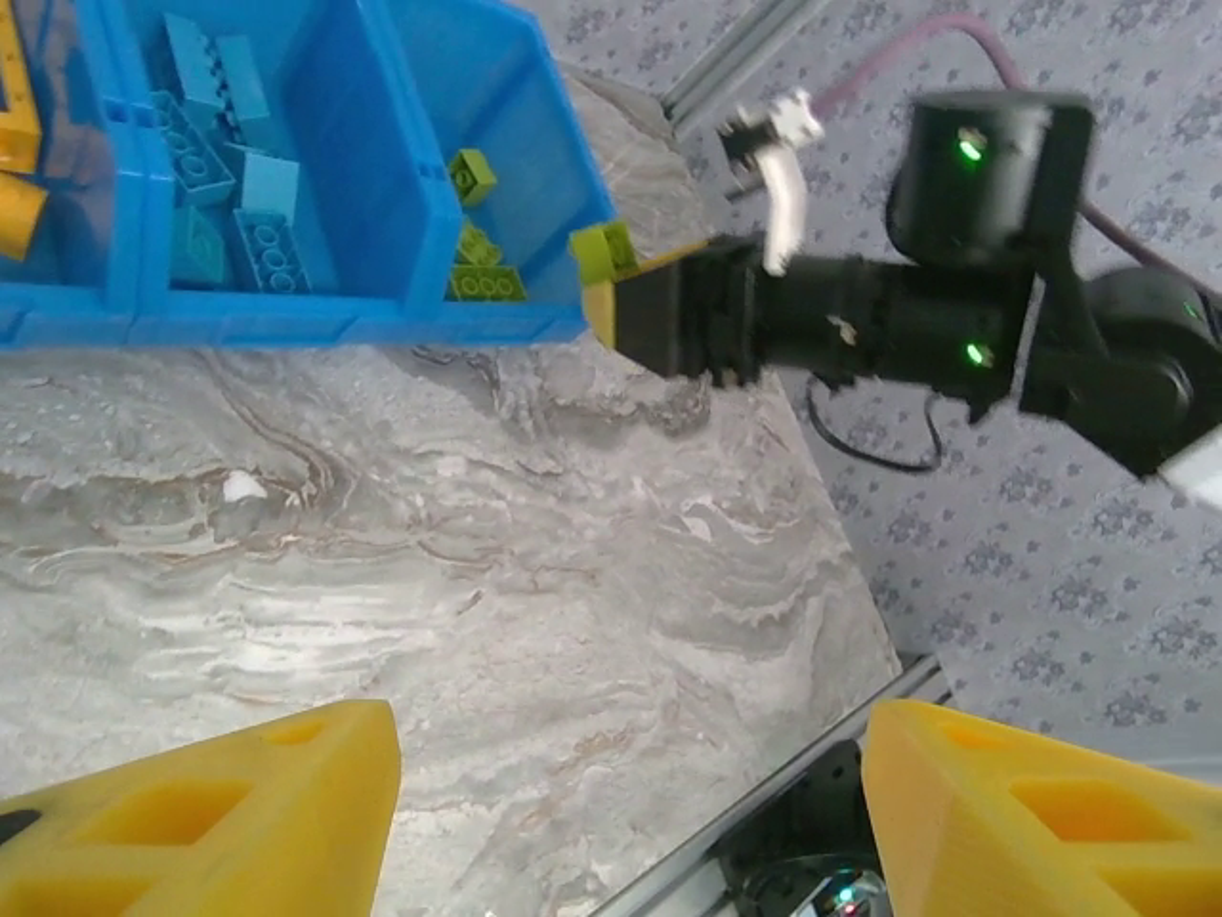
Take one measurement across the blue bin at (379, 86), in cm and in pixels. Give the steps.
True size ≈ 32.5 cm
Edges: (44, 173), (596, 173)
Size in the image = 596 - 44 = 552 px
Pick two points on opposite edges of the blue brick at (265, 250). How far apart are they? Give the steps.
True size ≈ 3.4 cm
Edges: (235, 252), (294, 250)
Size in the image = √((294 - 235)² + (252 - 250)²) = 59 px
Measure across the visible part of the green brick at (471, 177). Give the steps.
True size ≈ 3.9 cm
Edges: (458, 151), (482, 198)
Size in the image = √((482 - 458)² + (198 - 151)²) = 53 px
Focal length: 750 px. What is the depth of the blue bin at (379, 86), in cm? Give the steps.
Depth = focal length · true size / size in the image = 750 · 32.5 / 552 = 44.2 cm
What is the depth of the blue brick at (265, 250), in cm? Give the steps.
Depth = focal length · true size / size in the image = 750 · 3.4 / 59 = 43.2 cm
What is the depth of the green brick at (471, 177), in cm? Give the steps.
Depth = focal length · true size / size in the image = 750 · 3.9 / 53 = 55.2 cm
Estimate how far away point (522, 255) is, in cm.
59.0
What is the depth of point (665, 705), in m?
0.540
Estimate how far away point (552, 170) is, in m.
0.561
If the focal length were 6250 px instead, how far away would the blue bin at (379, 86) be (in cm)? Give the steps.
Depth = focal length · true size / size in the image = 6250 · 32.5 / 552 = 368.0 cm
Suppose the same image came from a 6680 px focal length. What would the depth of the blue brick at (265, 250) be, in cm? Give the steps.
Depth = focal length · true size / size in the image = 6680 · 3.4 / 59 = 384.9 cm
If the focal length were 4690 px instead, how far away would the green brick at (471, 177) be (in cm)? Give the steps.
Depth = focal length · true size / size in the image = 4690 · 3.9 / 53 = 345.1 cm
